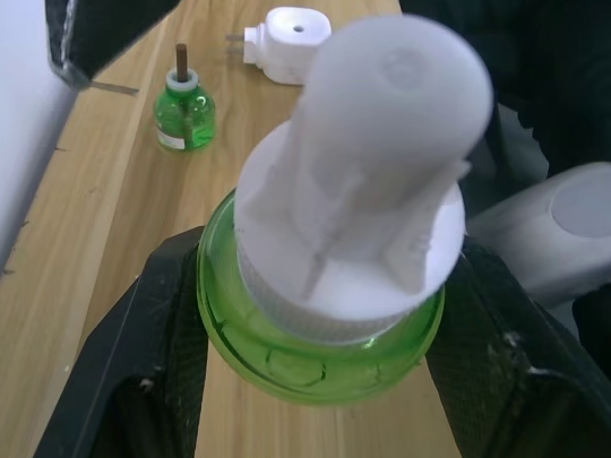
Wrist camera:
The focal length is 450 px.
- After the heater and the old bottle at [182, 115] trade places, the heater ends up on which side of where it started in the image, left or right?
- left
- Would the old bottle at [182, 115] be on the left or right hand side of a person looking over the camera's shoulder?
- left
